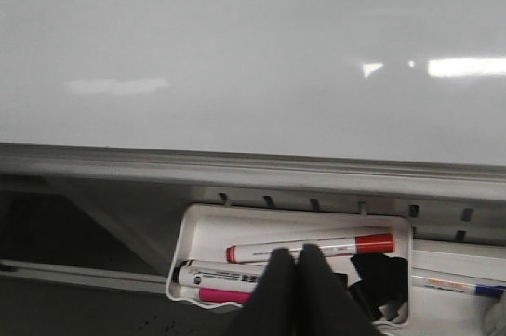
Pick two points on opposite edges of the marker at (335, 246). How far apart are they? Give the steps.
True size ≈ 13.8 cm
Endpoints: (226, 254), (394, 242)
Apparent size = sqrt((394 - 226)^2 + (254 - 242)^2) = 168 px
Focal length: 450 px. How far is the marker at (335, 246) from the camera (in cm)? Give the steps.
Depth = focal length * true size / apparent size = 450 * 13.8 / 168 = 37.0 cm
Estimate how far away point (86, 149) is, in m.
0.271
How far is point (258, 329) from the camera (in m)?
0.077
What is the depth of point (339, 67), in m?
0.228
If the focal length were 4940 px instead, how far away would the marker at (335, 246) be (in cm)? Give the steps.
Depth = focal length * true size / apparent size = 4940 * 13.8 / 168 = 405.8 cm
